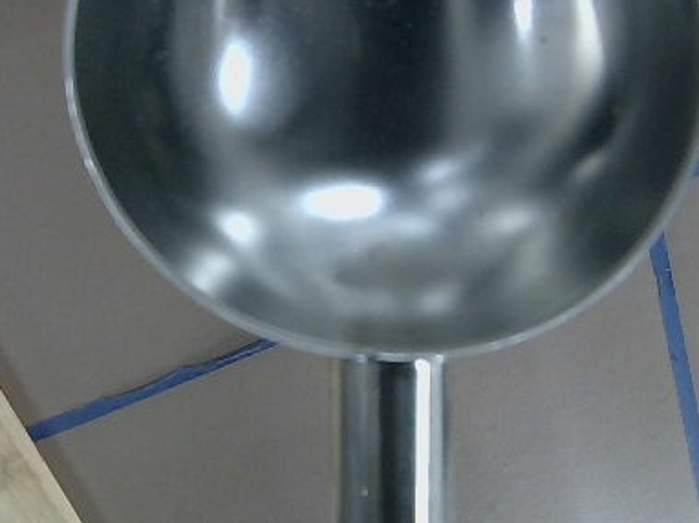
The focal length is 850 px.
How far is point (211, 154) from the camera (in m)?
0.148
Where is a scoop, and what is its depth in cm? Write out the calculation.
Position in the image: (388, 42)
Opposite edges: (96, 179), (683, 179)
Span in the image = 683 - 96 = 587 px
Real span ≈ 10.3 cm
Depth = focal length * real span / span in the image = 850 * 10.3 / 587 = 14.9 cm
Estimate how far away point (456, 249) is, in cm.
14.5
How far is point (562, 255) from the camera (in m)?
0.147
